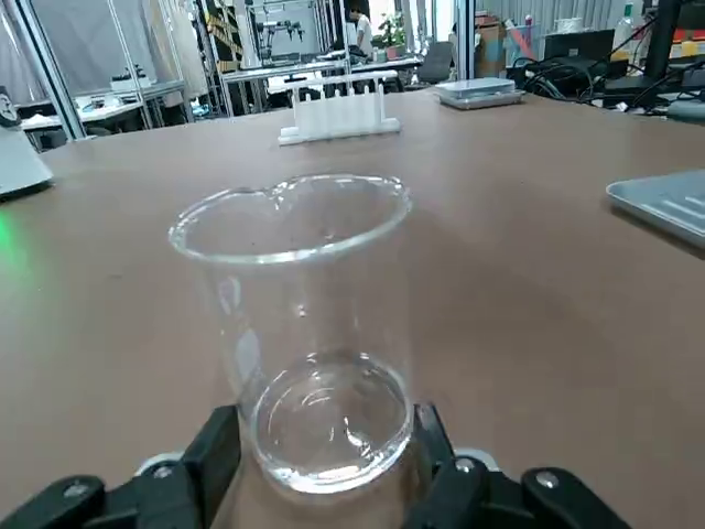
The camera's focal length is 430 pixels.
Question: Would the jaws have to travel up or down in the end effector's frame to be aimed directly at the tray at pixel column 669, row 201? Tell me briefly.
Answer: Move the gripper up.

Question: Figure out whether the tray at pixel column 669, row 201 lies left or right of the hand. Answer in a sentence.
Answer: Horizontally, the tray at pixel column 669, row 201 is offset from the gripper to the right.

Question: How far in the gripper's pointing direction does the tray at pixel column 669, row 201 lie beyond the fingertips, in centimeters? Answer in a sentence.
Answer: In the pointing direction, the distance still to close between the jaws and the tray at pixel column 669, row 201 is 19.7 centimetres.

